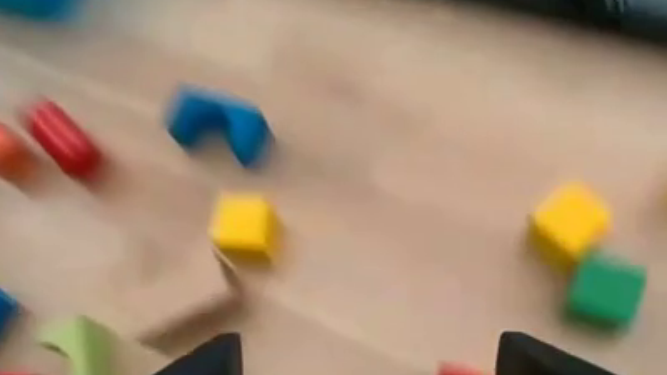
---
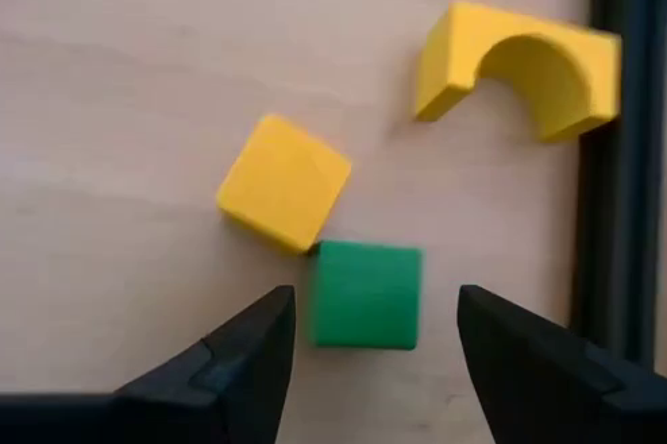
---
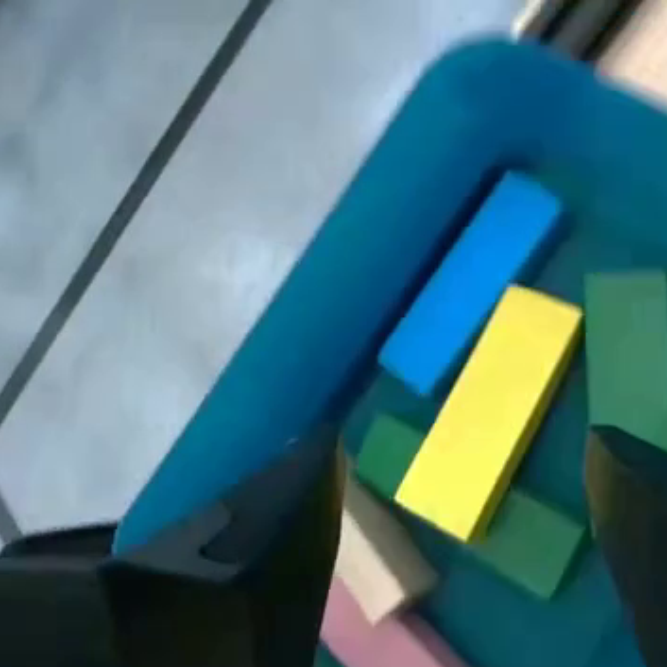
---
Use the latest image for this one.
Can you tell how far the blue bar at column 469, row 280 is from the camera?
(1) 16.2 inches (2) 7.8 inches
2
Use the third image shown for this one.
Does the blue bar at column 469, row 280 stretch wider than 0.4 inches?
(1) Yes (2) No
1
